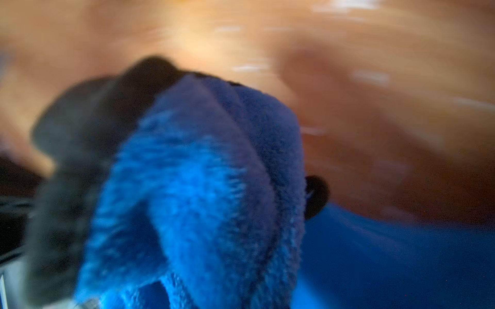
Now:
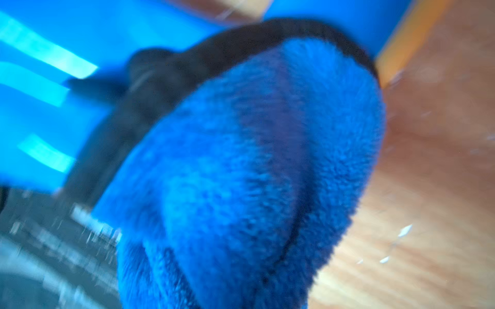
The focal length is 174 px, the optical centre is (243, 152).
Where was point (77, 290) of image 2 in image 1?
out of view
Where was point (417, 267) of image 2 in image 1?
out of view
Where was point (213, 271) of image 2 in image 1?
moved
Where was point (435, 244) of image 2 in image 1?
out of view
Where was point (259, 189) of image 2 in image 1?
moved
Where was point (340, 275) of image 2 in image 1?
out of view
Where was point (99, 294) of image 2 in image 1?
out of view
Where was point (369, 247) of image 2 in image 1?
out of view
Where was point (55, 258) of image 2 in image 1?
out of view
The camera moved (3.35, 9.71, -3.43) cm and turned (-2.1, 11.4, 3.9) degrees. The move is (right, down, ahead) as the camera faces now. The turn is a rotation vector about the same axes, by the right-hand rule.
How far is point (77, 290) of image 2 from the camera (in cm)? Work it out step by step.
Match in image 1: out of view, so can't triangulate
Depth by eye ≈ 25.4 cm
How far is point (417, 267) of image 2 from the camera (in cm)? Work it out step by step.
Match in image 1: out of view, so can't triangulate
Depth by eye ≈ 16.6 cm
